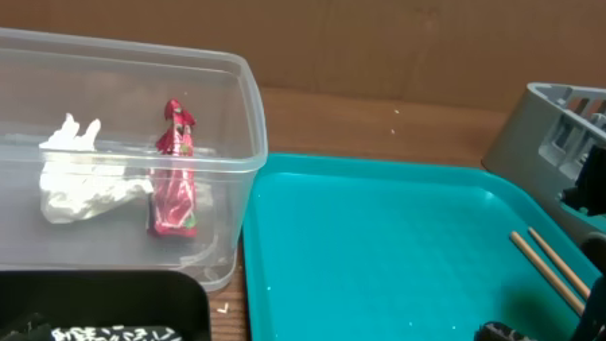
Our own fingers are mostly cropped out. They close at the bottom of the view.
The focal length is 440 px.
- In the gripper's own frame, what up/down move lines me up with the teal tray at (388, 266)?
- down: 14.1 centimeters
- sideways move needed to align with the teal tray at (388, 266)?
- right: 9.9 centimeters
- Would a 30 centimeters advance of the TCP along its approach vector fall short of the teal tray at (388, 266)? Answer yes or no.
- no
